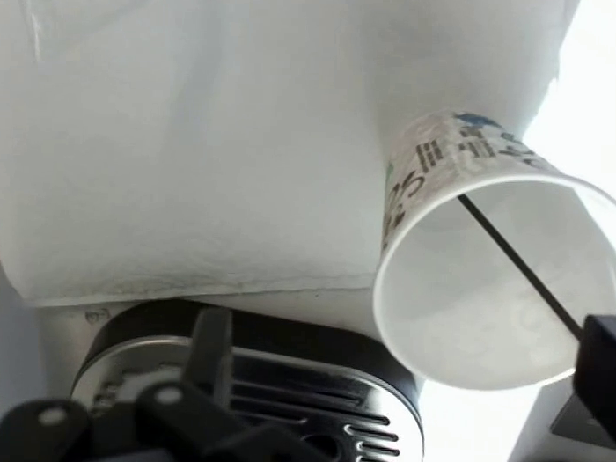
- More than 0.2 m between the camera and the spot at x=564, y=404? Answer yes or no.
= Yes
- Find the depth of the spot at x=568, y=149. Use meters. Digits only.
= 0.314
- Estimate depth: the spot at x=99, y=179. Use meters. Digits only.
= 0.318
- how far away is the spot at x=231, y=173 from the camera in this shot
Use meters. Digits only.
= 0.318
- What's the depth of the spot at x=170, y=348 in this frame (meters)? Digits only.
= 0.323
- what depth is the spot at x=319, y=309 at
Use meters. Digits only.
= 0.357
- Length of the straight line joining the spot at x=99, y=179 and the spot at x=170, y=348 (meters)? Digits only.
= 0.092
